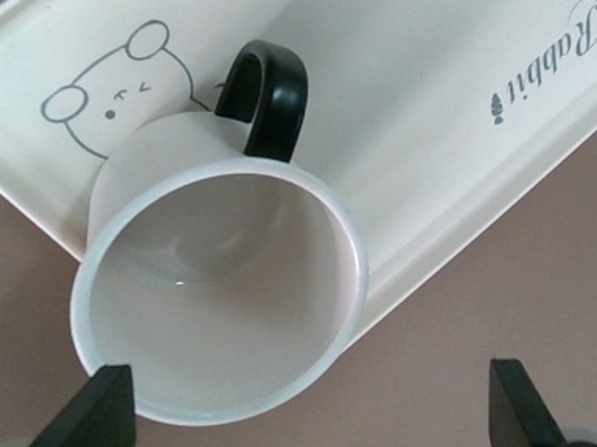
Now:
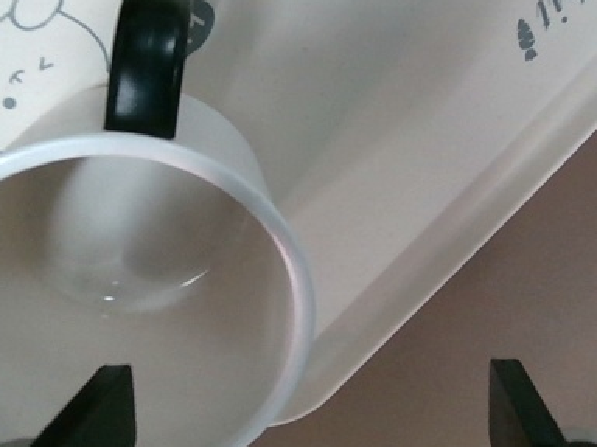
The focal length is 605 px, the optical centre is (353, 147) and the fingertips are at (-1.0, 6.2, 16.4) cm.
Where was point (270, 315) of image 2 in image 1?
[317, 294]
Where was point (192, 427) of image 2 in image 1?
[255, 375]
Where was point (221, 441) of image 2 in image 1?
[281, 386]
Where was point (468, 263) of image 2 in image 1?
[433, 274]
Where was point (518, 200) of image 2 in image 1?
[478, 228]
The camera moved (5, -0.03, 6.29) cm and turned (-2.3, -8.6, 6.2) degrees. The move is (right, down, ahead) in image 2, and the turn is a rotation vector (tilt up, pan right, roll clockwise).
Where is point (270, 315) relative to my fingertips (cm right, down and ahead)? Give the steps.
Same point in image 1: (317, 294)
Lens distortion: small
Without the rotation = (317, 294) rotated by (2.3, 8.6, -6.2) degrees = (422, 267)
Shift in x = 422 − 270 = 152 px
Pixels from centre = 422 − 353 = 69 px
Depth = (focal length × move right − pixels from centre × move ahead) ÷ shift = (605 × 5 − 69 × 6.29) ÷ 152 = (3025 − 434.01) ÷ 152 = 2590.99 ÷ 152 = 17.0 cm
Right of the camera = (x − centre x) × depth ÷ focal length = (270 − 353) × 17.0 ÷ 605 = -2.3 cm
Down from the camera = (y − centre y) × depth ÷ focal length = (315 − 147) × 17.0 ÷ 605 = 4.7 cm
From the fingertips = (right, down, depth) − fingertips = (-2.3, 4.7, 17.0) − (-1.0, 6.2, 16.4) = (-1.3, -1.5, 0.6) cm
Between the fingers? maybe
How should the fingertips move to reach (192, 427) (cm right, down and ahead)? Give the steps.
Same point in image 1: (255, 375)
Lens distortion: small
Without the rotation = (255, 375) rotated by (2.3, 8.6, -6.2) degrees = (370, 350)
Shift in x = 370 − 192 = 178 px
Pixels from centre = 370 − 353 = 17 px
Depth = (focal length × move right − pixels from centre × move ahead) ÷ shift = (605 × 5 − 17 × 6.29) ÷ 178 = (3025 − 106.93) ÷ 178 = 2918.07 ÷ 178 = 16.4 cm
Right of the camera = (x − centre x) × depth ÷ focal length = (192 − 353) × 16.4 ÷ 605 = -4.4 cm
Down from the camera = (y − centre y) × depth ÷ focal length = (427 − 147) × 16.4 ÷ 605 = 7.6 cm
From the fingertips = (right, down, depth) − fingertips = (-4.4, 7.6, 16.4) − (-1.0, 6.2, 16.4) = (-3.4, 1.4, 0.0) cm
Between the fingers? maybe
